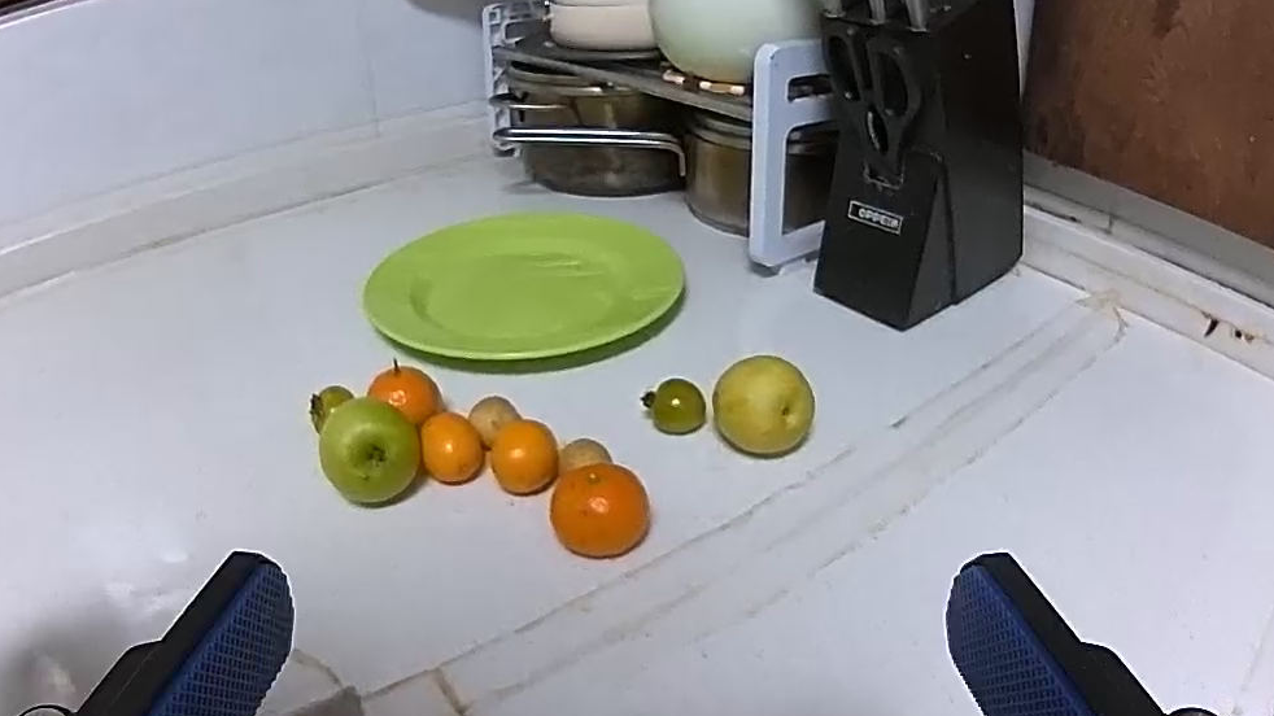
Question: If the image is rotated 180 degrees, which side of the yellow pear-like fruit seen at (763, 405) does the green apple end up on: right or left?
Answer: Right

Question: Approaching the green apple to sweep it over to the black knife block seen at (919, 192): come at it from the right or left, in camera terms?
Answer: Left

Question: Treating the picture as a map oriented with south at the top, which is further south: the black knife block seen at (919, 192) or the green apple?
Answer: The black knife block

